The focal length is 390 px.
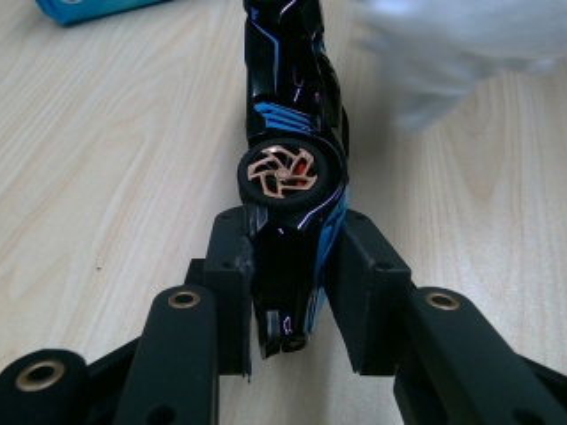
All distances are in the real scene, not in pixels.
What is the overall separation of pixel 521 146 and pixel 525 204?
1.29 inches

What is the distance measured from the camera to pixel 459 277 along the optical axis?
0.14 m

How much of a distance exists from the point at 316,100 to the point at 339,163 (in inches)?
0.68

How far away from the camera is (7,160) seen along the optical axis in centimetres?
19.6

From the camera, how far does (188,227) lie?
164 mm

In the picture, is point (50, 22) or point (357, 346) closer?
point (357, 346)

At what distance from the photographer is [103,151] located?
0.637 feet

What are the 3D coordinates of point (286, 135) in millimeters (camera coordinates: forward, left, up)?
(87, 0, 17)

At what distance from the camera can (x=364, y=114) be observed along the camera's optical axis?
19.6cm

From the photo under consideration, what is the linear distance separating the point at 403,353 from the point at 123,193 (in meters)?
0.15

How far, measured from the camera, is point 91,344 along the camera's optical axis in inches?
5.37

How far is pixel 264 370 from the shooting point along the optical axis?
12.9 cm

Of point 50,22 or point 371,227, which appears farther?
point 50,22

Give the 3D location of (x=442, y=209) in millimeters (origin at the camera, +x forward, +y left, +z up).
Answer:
(161, -64, 1)

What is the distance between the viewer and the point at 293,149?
0.275 feet

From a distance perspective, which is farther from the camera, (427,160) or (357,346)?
(427,160)

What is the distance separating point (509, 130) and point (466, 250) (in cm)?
7.1

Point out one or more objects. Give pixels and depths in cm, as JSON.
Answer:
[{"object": "toy car", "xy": [291, 133], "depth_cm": 8.7}]
